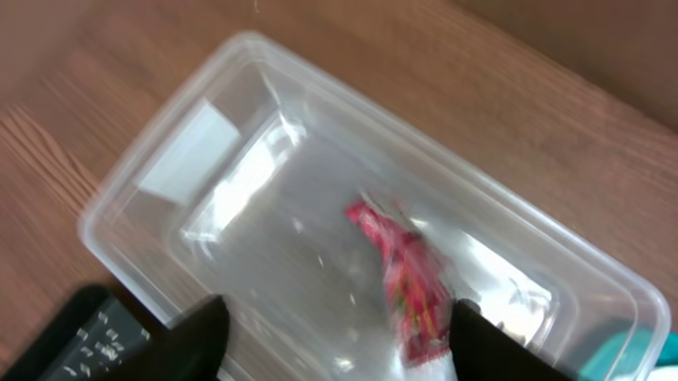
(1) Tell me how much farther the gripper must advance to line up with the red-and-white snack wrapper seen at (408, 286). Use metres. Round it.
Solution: 0.12
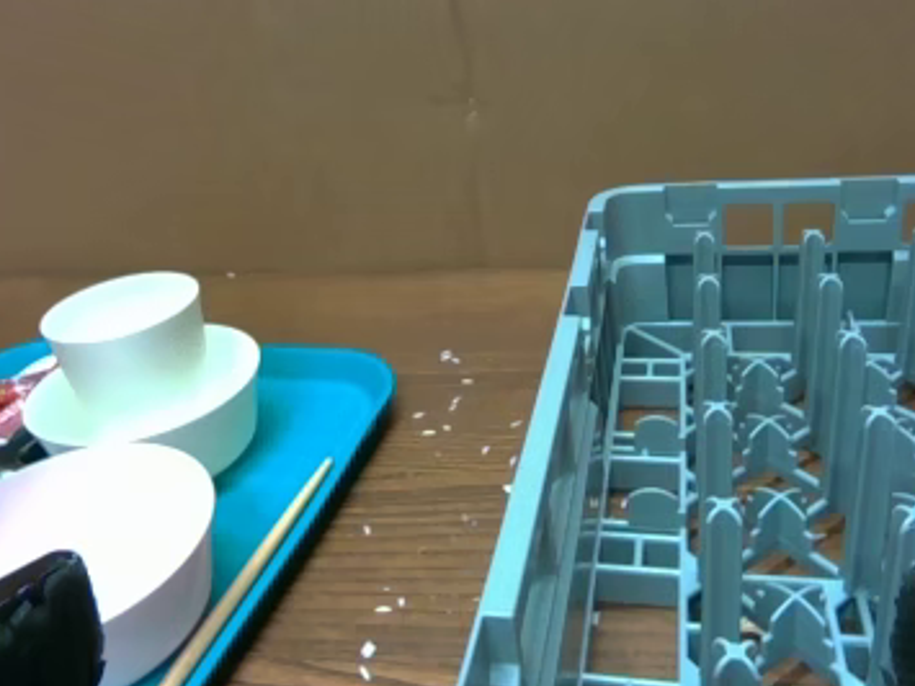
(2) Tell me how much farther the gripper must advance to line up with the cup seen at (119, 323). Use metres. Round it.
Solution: 0.29
